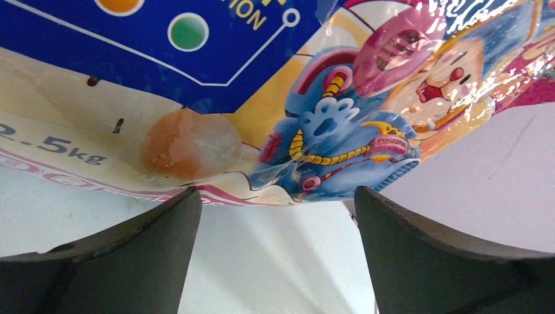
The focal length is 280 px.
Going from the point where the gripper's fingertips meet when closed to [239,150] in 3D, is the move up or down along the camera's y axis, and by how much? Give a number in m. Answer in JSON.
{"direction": "up", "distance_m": 0.021}

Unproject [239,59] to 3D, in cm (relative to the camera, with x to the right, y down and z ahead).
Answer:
(-1.3, -3.1, 9.0)

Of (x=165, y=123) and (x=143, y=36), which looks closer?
(x=143, y=36)

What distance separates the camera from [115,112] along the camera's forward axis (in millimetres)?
94

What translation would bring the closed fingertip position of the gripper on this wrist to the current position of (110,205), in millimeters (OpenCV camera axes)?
(-113, 15, 41)

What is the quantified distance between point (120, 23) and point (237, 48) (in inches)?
1.25

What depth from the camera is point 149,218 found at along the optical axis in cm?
9.7

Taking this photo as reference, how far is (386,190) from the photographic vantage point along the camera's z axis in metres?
0.57

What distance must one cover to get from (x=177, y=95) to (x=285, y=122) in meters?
0.04

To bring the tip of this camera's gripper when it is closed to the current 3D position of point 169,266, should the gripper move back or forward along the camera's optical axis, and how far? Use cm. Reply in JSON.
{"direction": "back", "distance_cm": 4.2}

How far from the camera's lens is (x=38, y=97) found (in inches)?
3.25

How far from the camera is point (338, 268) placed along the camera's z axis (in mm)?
423

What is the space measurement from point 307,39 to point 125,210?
176mm

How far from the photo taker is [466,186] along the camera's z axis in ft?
1.71

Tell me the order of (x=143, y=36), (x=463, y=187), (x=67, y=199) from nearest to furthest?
(x=143, y=36) < (x=67, y=199) < (x=463, y=187)

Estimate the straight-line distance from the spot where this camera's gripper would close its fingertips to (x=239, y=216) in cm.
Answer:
14.9

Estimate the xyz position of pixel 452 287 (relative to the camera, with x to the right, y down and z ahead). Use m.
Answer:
(0.040, 0.030, 0.065)

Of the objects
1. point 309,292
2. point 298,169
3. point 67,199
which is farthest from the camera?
point 309,292

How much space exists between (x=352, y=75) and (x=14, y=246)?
0.615 ft

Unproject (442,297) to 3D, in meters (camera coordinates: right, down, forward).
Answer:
(0.040, 0.035, 0.069)

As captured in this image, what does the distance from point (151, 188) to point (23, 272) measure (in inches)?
3.36

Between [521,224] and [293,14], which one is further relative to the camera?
[521,224]

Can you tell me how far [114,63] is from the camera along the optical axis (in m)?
0.08

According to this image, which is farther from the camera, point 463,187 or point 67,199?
point 463,187

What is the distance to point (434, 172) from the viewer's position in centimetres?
52.0

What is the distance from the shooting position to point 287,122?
4.54 inches

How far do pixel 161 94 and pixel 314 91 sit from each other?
0.179 ft
